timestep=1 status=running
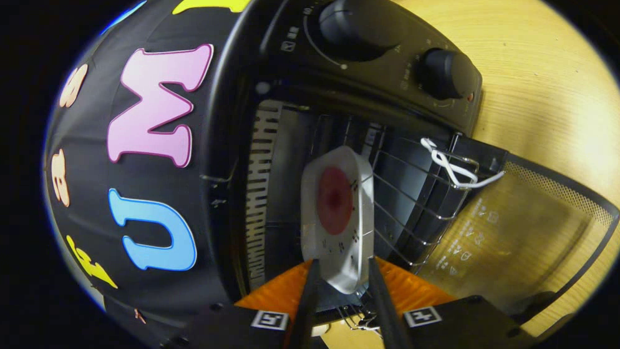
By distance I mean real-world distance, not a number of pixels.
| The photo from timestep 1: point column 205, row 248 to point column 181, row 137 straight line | 36.4 cm. |
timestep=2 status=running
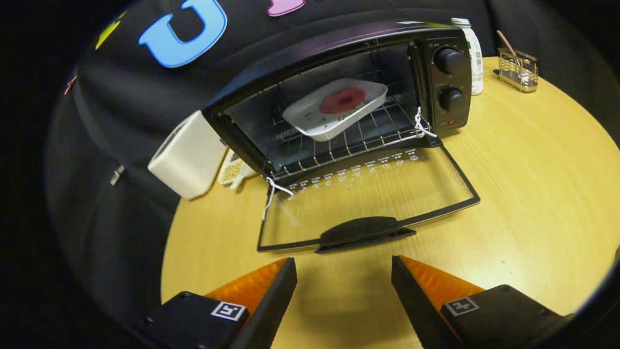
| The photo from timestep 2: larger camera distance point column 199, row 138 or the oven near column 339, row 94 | Point column 199, row 138. |
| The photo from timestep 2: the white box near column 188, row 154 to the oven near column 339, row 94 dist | 36.1 cm. |
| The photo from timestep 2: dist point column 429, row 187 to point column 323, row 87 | 28.1 cm. |
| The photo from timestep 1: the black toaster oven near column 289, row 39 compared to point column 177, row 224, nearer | The black toaster oven near column 289, row 39. |
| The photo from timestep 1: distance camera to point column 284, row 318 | 6.2 cm. |
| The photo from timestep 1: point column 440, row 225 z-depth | 13.3 cm. |
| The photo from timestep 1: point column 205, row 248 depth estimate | 52.6 cm. |
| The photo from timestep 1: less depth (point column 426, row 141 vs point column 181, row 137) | Point column 426, row 141. |
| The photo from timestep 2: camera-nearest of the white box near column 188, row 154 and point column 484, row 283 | Point column 484, row 283. |
